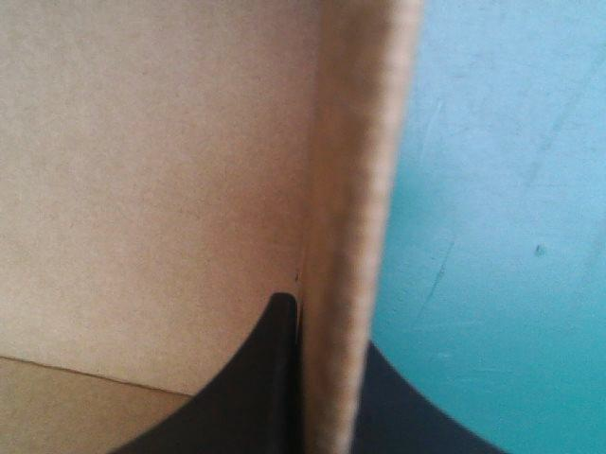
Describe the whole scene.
Plain brown cardboard, apparently part of a box, fills the left side, with a seam near the lower left. Its out-of-focus edge runs down the middle, between the dark gripper fingers at the bottom. To the right is a blue-teal surface with a few scratches and dark marks.
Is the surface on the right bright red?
No, it's blue-teal.
distance from camera to pixel [448, 278] (millimeters)? Roughly is fine.
181 millimeters
Under 390 millimeters from the camera, the box at [143, 170]?
Yes
Which of the two, pixel [556, 436] or pixel [277, 64], is further from the camera?
Pixel [556, 436]
Work out how far pixel [226, 272] is from the camera's viewpoint. [millimeters] Roughly is fine.
185 millimeters
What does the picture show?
It is a close-up of brown cardboard, with its blurry edge running down the middle, a blue-teal surface to the right and dark gripper fingers at the bottom.
